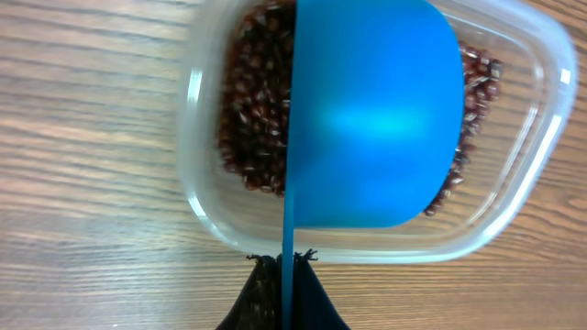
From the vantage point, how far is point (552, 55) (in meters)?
0.201

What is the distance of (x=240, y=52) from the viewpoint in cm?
14.0

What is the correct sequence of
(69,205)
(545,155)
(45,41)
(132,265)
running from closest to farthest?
(45,41)
(69,205)
(132,265)
(545,155)

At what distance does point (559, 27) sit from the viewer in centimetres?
19.5

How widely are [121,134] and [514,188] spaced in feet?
0.945

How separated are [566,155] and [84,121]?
0.344 meters

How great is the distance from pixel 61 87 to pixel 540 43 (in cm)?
28.7

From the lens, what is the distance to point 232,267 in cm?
20.9

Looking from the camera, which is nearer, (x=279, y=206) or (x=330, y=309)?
(x=330, y=309)

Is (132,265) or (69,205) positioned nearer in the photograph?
(69,205)

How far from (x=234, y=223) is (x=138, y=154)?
7.2 cm

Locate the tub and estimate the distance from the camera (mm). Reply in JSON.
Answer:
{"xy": [204, 183], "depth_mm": 181}

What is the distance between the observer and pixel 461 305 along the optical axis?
0.285 m

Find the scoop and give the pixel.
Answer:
[376,119]

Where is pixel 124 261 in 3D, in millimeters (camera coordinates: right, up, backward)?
(-106, -63, -188)

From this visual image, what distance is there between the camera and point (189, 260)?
199 mm

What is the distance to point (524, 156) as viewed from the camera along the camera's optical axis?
23.0cm

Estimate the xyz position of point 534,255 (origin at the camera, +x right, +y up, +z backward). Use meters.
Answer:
(0.232, -0.088, -0.281)

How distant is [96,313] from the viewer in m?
0.198
